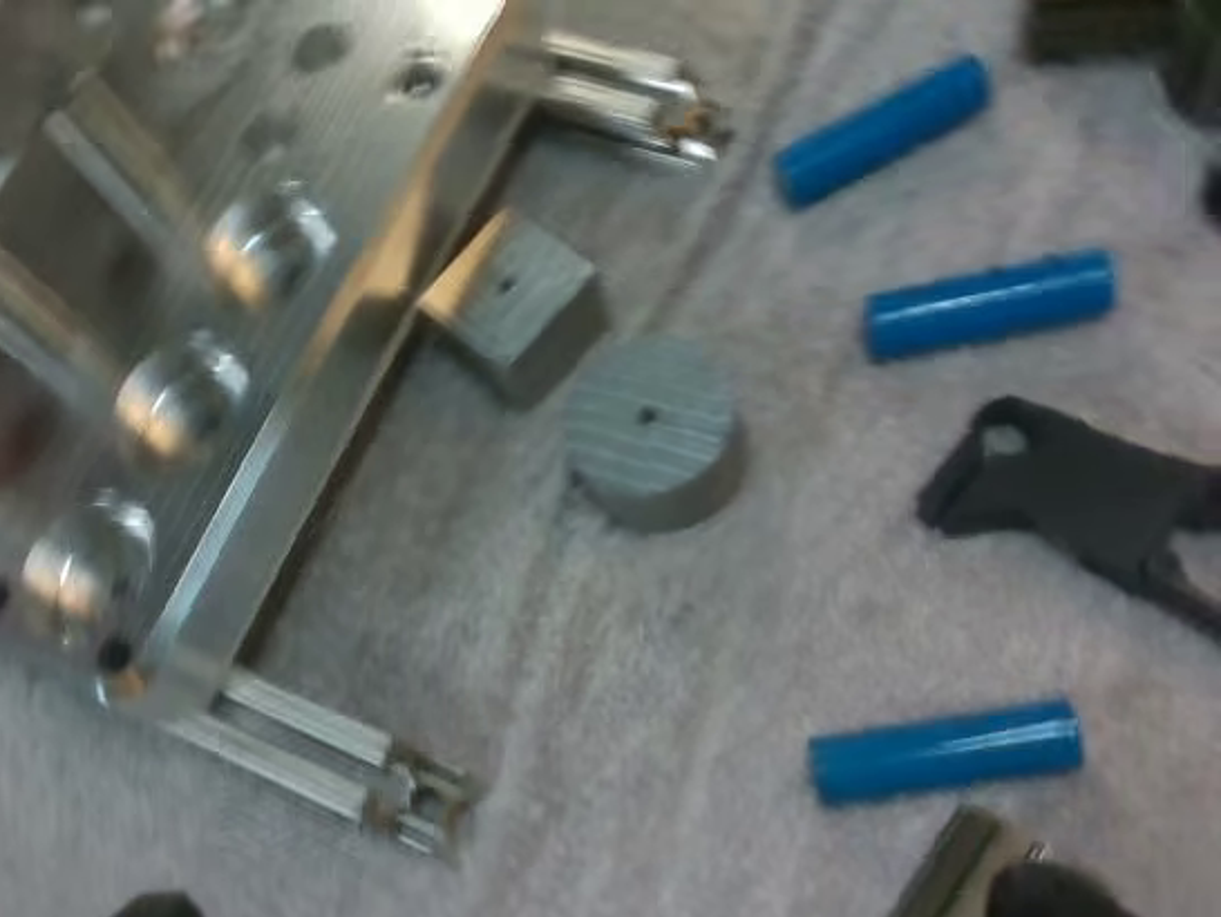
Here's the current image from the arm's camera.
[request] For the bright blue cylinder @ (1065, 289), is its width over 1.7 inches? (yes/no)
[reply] No
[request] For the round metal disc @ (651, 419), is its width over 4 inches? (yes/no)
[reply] No
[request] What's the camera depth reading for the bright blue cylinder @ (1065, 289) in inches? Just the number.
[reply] 14.7
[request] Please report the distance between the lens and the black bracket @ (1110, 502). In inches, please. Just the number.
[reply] 13.8
